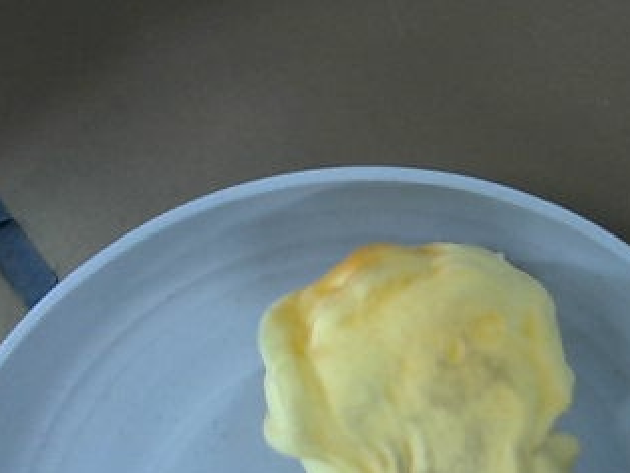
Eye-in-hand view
Where along the depth axis is the point at column 383, row 415, counting from the camera?
About 17.8 cm.
Depth to the point at column 560, row 449, please.
About 17.9 cm.
How far off is the point at column 168, row 321 from the point at column 383, row 415?
About 6.2 cm.
How far is the point at column 306, row 162 from where the picture was taken?
About 22.9 cm.
Where along the depth axis is the point at column 117, row 184, counting from the camera?
About 23.2 cm.
Distance from camera to the point at column 393, row 95: does it exceed 40 cm? Write 1 for yes and 0 for no.
0
Determine whether the point at column 282, row 240 is positioned at a distance of less than 9 cm from the camera. Write 1 for yes and 0 for no.
0
Less than 9 cm between the lens and the point at column 168, row 321? Write 1 for yes and 0 for no.
0
